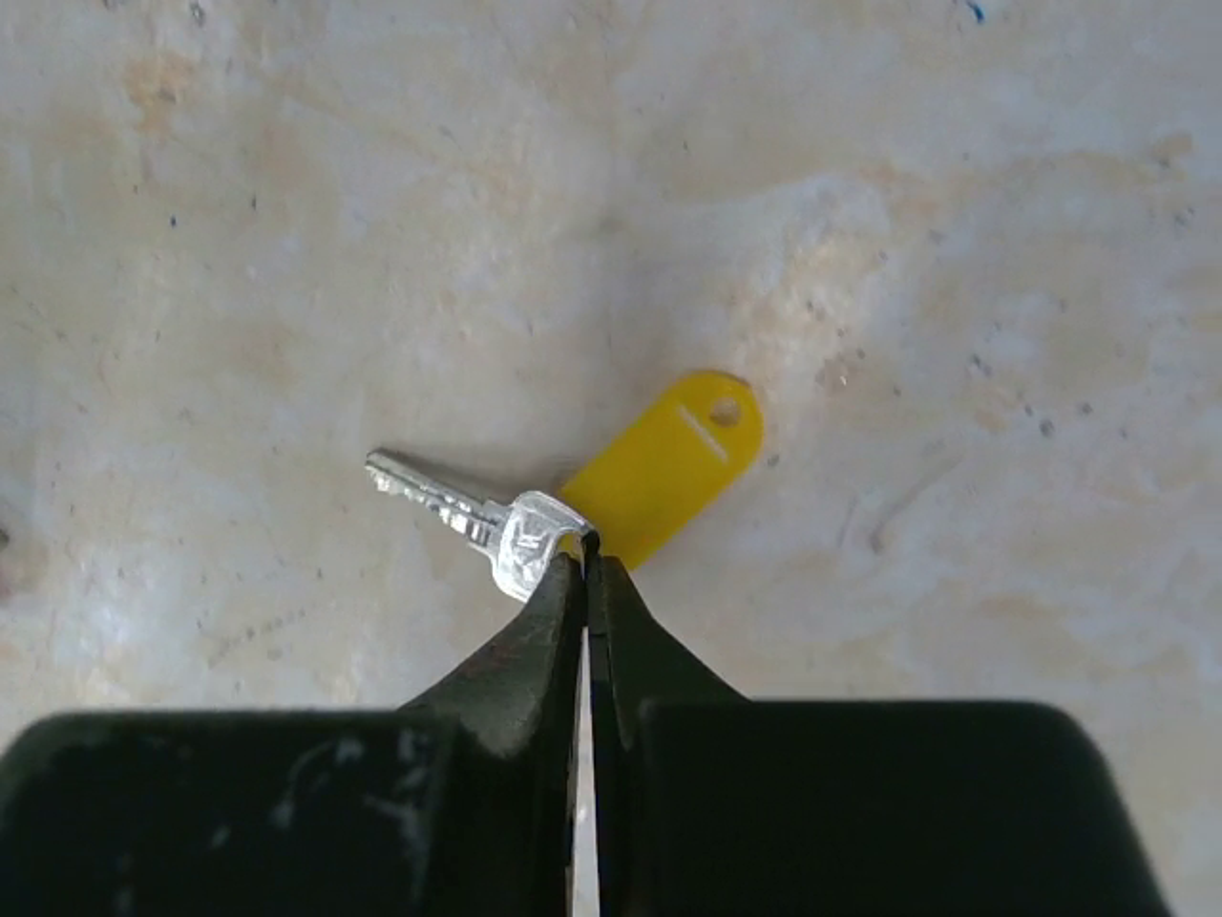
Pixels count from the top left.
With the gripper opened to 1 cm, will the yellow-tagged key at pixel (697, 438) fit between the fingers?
no
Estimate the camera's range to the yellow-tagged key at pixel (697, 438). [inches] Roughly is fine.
6 in
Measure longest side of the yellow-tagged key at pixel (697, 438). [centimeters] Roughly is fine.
4 cm
